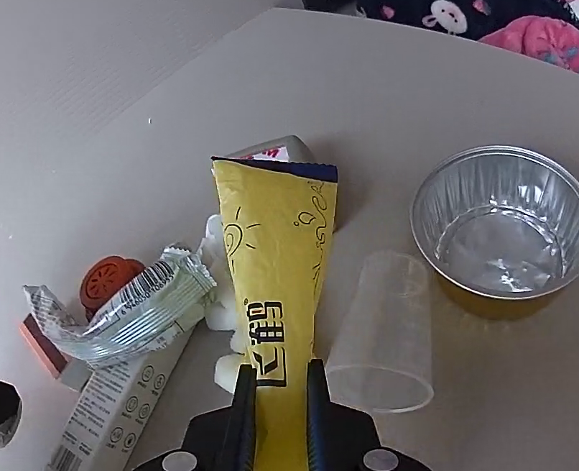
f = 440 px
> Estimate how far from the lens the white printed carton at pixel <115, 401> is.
Its depth is about 18.2 centimeters.
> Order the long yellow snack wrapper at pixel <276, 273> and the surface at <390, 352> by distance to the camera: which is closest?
The long yellow snack wrapper at pixel <276, 273>.
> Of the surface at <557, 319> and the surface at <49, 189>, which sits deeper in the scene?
The surface at <49, 189> lies farther out.
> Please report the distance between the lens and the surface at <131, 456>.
The surface at <131, 456> sits about 19.0 centimeters away.
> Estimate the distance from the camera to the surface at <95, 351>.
Somewhere near 17.9 centimeters.
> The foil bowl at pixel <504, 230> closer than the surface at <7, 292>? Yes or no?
Yes
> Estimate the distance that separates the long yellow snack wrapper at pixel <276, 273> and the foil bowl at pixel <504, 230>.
Best guess: 13.6 centimeters.
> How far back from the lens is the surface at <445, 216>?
Depth: 21.0 centimeters.
